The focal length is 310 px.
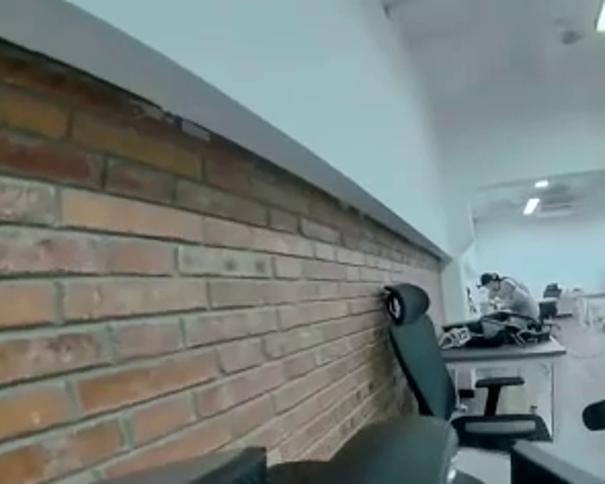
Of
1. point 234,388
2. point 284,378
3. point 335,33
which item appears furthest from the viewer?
point 335,33

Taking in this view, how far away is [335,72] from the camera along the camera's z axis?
33.20 inches

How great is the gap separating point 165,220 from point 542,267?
18.971ft

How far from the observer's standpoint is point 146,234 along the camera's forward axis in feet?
1.574

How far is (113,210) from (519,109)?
10.577 feet

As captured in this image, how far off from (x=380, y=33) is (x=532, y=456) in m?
1.793

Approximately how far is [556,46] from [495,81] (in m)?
0.680

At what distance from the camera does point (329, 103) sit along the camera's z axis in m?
0.780

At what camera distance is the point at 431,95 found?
9.401 ft

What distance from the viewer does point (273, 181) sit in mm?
775

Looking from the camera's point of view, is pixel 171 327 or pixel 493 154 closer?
pixel 171 327

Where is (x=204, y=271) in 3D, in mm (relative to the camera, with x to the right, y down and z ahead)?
(-173, 49, 556)

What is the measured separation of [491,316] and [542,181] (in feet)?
5.300

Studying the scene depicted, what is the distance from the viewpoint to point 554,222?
4.262 m

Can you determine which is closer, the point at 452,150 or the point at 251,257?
the point at 251,257

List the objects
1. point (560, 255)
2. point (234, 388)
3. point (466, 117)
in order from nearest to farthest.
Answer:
point (234, 388) < point (466, 117) < point (560, 255)

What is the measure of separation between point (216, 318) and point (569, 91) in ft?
11.221

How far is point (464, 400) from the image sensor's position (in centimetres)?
235.5

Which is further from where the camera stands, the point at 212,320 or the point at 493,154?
the point at 493,154

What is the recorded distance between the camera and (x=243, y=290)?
624 mm

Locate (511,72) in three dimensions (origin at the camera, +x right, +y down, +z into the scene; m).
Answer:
(1.855, -1.733, 2.404)

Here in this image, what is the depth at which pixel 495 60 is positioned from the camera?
2288 mm

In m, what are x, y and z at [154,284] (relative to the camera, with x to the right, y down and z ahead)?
(-0.225, 0.057, 0.472)
